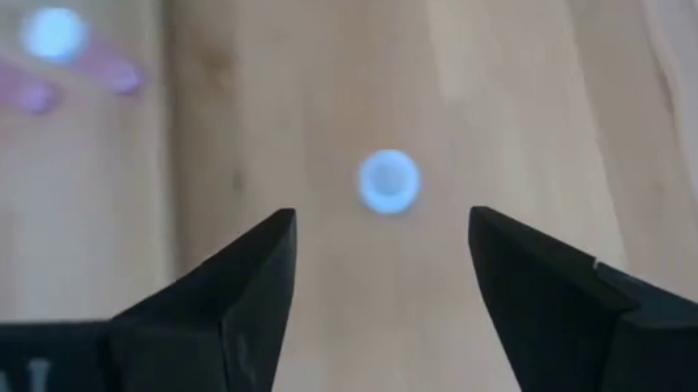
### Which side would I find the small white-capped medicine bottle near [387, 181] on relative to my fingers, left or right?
right

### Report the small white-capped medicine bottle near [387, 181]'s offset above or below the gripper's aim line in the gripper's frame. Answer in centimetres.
4.6 down

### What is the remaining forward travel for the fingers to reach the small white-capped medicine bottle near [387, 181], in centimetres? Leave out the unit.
12.6

